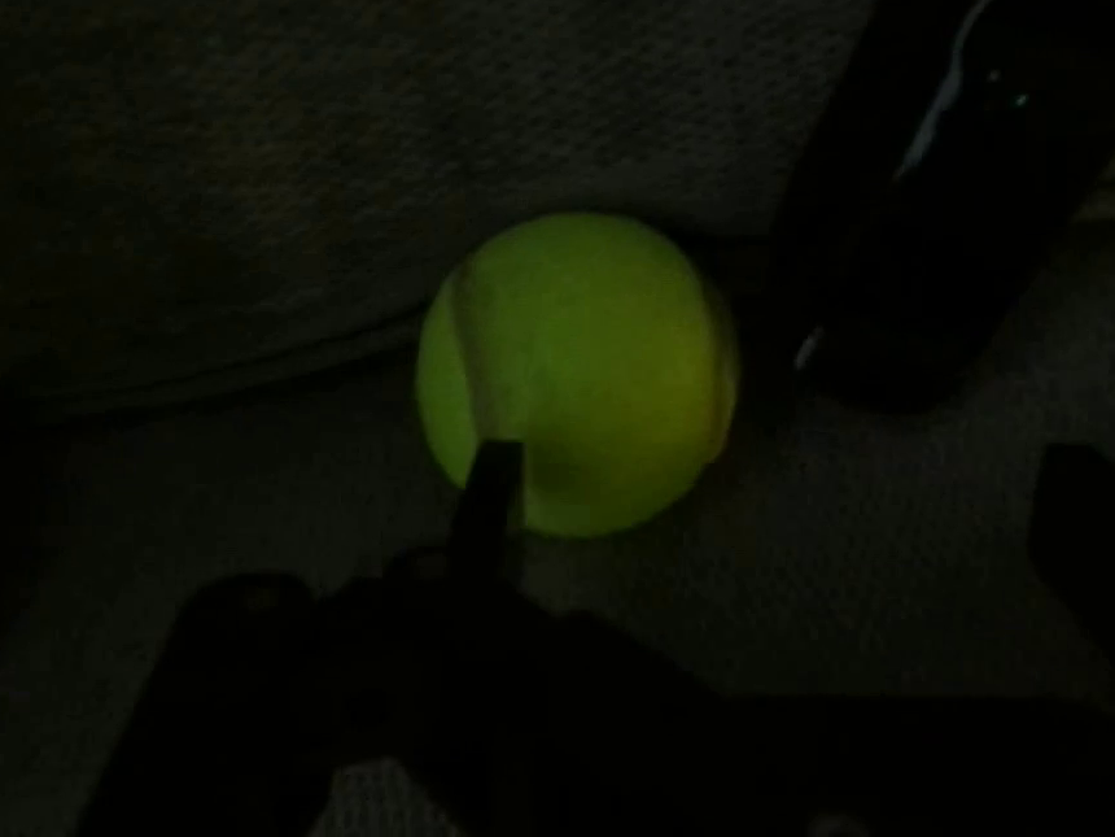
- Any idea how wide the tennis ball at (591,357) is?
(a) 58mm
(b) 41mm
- (a)
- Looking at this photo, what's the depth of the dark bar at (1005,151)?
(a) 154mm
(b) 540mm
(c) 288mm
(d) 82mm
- (a)
